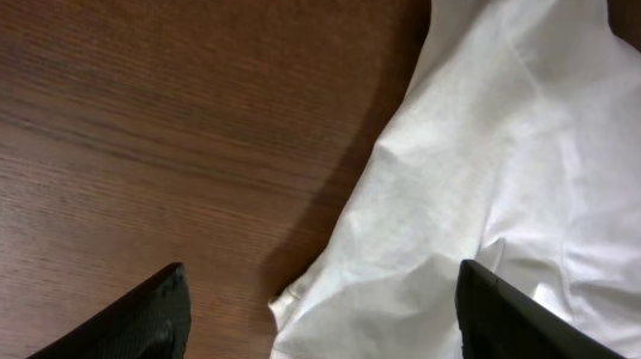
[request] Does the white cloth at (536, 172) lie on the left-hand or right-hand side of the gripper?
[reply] From what I can see, right.
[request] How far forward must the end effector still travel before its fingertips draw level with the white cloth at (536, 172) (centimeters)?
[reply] That'd be 8.5 centimeters.
